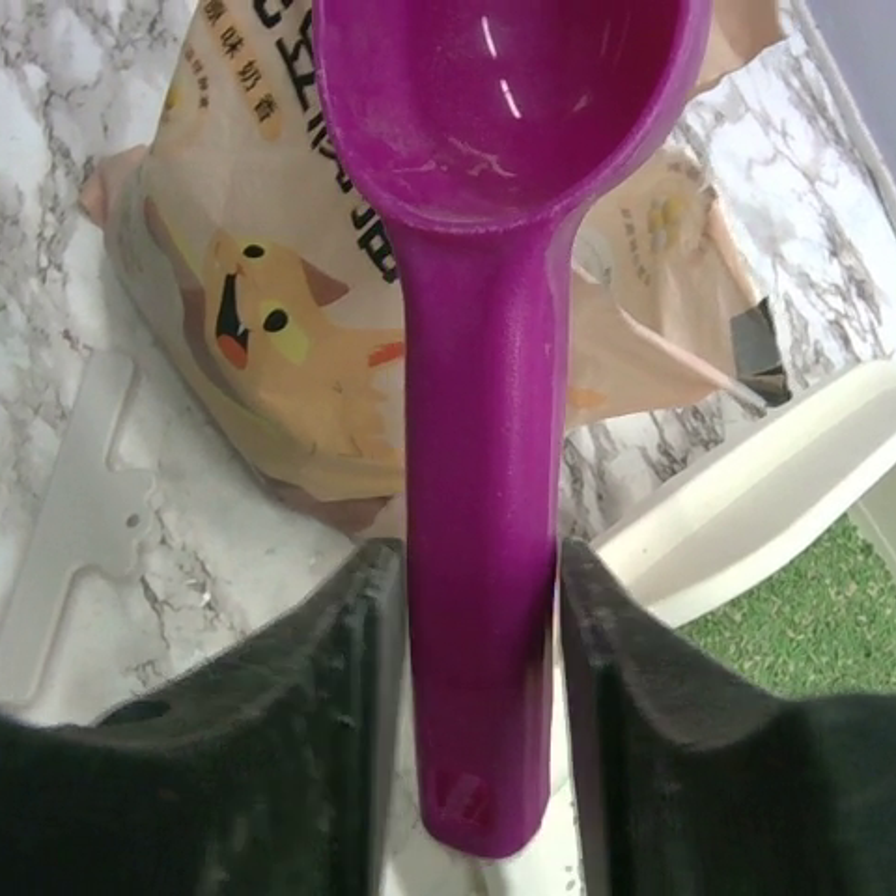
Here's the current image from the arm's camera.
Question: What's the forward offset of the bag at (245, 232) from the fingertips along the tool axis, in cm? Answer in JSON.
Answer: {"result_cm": 14.2}

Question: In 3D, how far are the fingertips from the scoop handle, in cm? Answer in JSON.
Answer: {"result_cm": 5.5}

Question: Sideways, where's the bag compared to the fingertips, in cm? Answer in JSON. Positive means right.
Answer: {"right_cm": -8.0}

